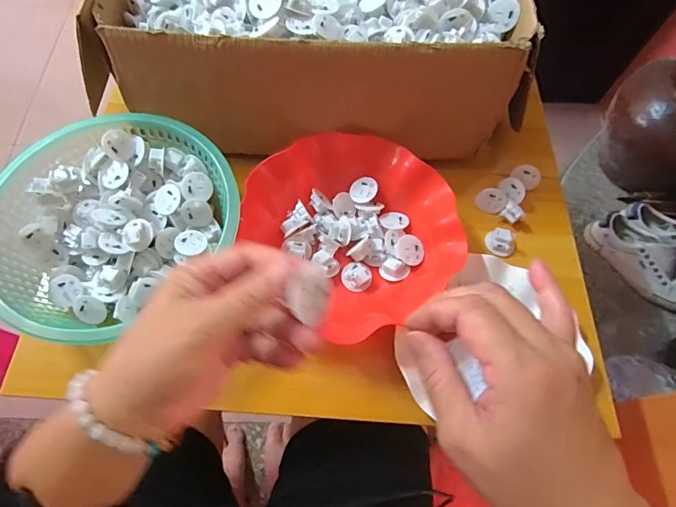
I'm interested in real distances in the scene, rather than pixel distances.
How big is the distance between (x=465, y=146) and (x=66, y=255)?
18.15 inches

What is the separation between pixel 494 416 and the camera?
20.0cm

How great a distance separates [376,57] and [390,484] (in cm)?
45.0

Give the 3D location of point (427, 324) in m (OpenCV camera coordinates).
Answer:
(0.047, 0.038, 0.233)

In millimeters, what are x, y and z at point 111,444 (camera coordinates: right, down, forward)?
(-114, 96, 207)

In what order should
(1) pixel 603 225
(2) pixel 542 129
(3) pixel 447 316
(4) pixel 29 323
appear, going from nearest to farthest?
(3) pixel 447 316
(4) pixel 29 323
(2) pixel 542 129
(1) pixel 603 225

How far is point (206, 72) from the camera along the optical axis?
402 mm

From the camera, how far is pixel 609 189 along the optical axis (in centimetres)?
108.2

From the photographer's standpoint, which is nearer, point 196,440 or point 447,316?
point 447,316

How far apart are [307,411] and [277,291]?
24.6 centimetres

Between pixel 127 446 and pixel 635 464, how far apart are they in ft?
2.276

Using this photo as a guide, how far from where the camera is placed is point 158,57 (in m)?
0.392

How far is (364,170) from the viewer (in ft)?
1.600

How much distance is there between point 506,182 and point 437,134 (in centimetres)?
10.5

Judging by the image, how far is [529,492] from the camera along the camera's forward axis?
0.195 m

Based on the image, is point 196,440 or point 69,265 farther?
point 196,440

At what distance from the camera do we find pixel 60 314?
394 millimetres

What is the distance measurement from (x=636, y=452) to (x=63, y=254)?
77.9cm

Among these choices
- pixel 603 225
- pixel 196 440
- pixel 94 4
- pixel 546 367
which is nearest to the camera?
pixel 546 367

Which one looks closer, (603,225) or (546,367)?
(546,367)

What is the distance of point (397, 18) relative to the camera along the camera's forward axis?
43.5cm

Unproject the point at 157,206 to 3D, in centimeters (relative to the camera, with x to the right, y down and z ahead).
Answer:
(-19.4, -5.1, 43.9)

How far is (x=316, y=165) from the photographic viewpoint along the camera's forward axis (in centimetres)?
47.2
